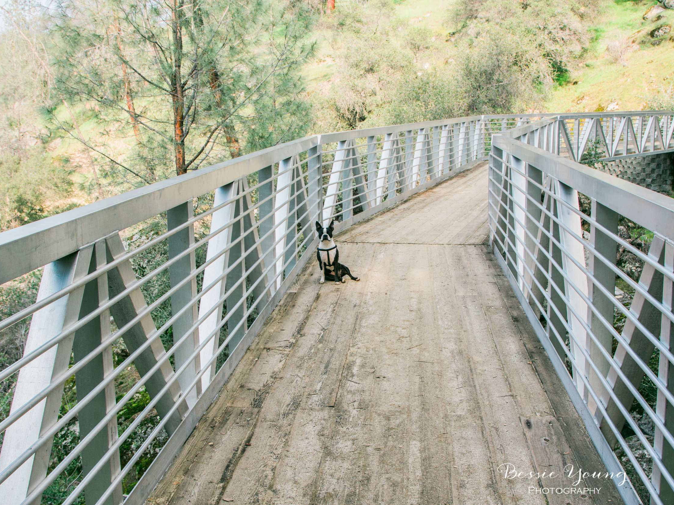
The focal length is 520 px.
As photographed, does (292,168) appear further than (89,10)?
No

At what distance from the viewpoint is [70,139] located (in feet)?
31.7

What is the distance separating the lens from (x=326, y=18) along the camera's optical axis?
105 feet

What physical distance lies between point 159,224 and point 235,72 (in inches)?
127

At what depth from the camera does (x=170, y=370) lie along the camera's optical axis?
2104mm

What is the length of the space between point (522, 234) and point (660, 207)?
7.19 ft

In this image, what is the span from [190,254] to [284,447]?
904 mm

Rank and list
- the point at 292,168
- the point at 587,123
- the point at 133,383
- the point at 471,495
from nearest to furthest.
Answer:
the point at 471,495, the point at 292,168, the point at 133,383, the point at 587,123

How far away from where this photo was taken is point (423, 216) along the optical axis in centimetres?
697

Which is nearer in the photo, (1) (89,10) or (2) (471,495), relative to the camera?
(2) (471,495)

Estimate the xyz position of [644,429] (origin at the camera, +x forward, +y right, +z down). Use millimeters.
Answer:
(3175, 1886, 1085)

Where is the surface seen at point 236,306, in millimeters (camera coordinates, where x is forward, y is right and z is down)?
(2886, -554, 299)

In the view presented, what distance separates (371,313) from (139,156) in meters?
7.48

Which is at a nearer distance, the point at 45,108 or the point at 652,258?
the point at 652,258

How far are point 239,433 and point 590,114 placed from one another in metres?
12.5

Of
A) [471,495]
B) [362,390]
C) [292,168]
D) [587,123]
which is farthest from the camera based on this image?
[587,123]

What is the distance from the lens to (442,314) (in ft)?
11.5

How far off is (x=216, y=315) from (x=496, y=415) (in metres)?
1.40

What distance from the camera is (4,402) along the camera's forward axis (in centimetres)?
508

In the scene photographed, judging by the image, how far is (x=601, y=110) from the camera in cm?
2603

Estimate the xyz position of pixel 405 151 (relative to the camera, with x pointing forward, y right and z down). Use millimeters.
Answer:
(8810, 1167, -1721)

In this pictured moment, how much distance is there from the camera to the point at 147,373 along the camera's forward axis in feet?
6.23

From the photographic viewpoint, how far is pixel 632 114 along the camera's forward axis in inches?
559
